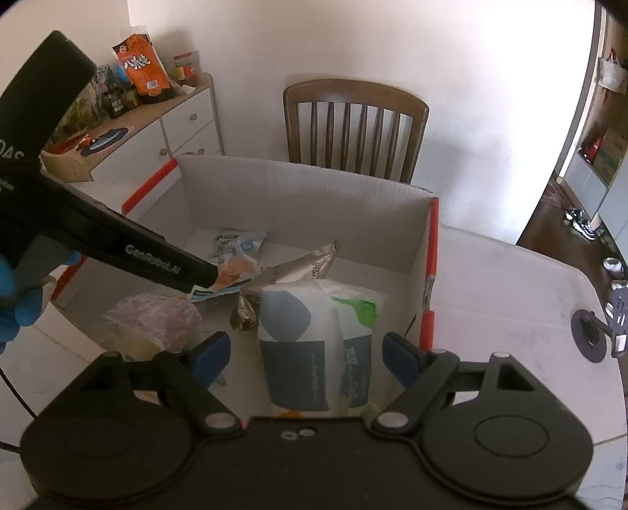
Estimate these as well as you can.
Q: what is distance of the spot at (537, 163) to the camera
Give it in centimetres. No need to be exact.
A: Estimated at 72 centimetres.
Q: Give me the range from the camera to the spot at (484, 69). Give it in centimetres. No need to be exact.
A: About 57 centimetres from the camera.
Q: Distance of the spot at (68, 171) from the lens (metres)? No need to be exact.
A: Looks like 0.45 metres.
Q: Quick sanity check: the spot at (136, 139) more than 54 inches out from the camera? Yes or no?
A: No
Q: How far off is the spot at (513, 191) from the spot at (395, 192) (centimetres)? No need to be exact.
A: About 92 centimetres apart.
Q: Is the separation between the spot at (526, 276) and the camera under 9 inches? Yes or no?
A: No
